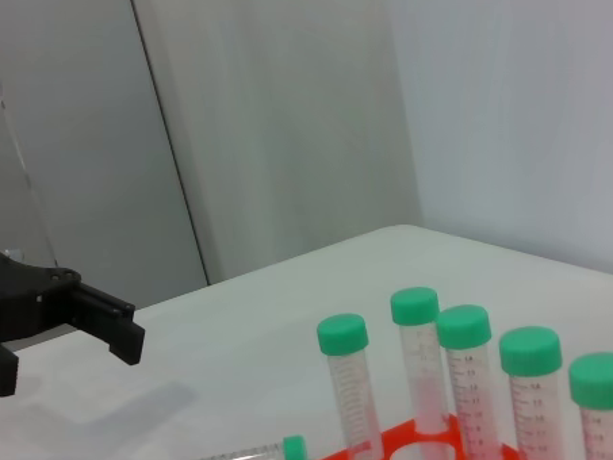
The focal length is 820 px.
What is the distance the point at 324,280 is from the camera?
2.700 ft

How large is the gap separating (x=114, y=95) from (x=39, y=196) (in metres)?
0.28

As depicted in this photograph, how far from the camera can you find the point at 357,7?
42.61 inches

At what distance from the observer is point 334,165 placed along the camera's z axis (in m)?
1.25

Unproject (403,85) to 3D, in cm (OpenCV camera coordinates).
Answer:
(9.9, -14.7, 84.8)

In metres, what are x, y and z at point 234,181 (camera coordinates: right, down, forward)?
(-0.141, -0.095, 1.614)

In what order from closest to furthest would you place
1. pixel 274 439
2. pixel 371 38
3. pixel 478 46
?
pixel 274 439 → pixel 478 46 → pixel 371 38

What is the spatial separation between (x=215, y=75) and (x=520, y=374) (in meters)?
1.34

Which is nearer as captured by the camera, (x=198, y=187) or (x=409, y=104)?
(x=409, y=104)

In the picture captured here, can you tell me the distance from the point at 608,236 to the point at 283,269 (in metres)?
0.34

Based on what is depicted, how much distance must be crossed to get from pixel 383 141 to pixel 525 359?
0.88m

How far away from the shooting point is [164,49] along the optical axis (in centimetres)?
171.5

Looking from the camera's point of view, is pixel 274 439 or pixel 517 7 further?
pixel 517 7

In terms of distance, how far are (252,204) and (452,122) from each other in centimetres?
80.7

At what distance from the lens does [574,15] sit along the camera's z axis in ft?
2.08

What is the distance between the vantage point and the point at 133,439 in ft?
1.85

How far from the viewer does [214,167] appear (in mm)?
1683

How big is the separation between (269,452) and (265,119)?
0.97 metres

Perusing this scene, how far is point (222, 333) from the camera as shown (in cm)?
73.0

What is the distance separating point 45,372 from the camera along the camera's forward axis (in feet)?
2.34

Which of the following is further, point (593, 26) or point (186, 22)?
point (186, 22)

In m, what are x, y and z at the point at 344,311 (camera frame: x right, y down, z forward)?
(0.034, 0.073, 0.728)

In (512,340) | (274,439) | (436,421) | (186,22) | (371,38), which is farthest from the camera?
(186,22)
